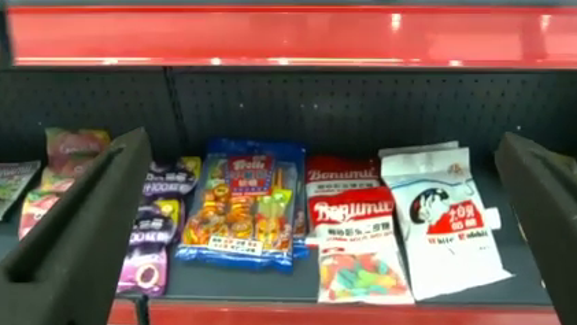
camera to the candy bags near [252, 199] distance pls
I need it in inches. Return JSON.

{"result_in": 26.6}

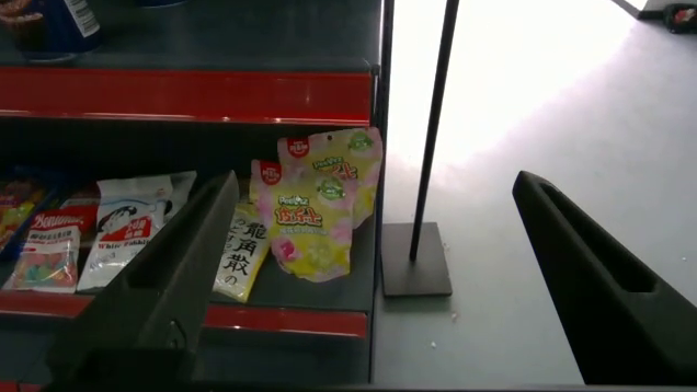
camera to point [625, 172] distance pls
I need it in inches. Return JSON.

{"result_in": 60.8}

